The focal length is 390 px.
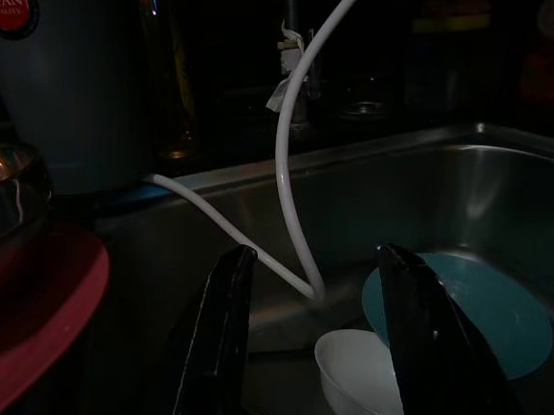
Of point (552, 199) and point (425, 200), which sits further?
point (425, 200)

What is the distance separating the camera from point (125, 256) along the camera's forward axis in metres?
0.374

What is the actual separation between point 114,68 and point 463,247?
1.564 ft

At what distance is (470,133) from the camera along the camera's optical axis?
0.516m

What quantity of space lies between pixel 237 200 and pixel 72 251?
204 mm

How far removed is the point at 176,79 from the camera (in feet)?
1.301

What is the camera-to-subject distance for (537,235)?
0.457 meters

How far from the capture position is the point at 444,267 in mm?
524

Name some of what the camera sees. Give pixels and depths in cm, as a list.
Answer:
- bowl [362, 385]: 37.4 cm

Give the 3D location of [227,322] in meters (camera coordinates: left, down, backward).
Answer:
(0.009, 0.022, -0.074)

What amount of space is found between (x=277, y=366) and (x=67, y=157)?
29.6cm

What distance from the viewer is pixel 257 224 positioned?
1.447 ft

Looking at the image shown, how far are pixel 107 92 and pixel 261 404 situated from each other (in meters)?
0.329

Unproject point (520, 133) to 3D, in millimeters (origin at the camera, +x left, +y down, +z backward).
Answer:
(-304, -93, -480)

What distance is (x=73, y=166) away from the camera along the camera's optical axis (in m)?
0.341

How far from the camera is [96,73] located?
32.5cm

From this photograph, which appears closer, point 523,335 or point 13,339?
point 13,339

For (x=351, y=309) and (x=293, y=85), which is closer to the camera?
(x=293, y=85)
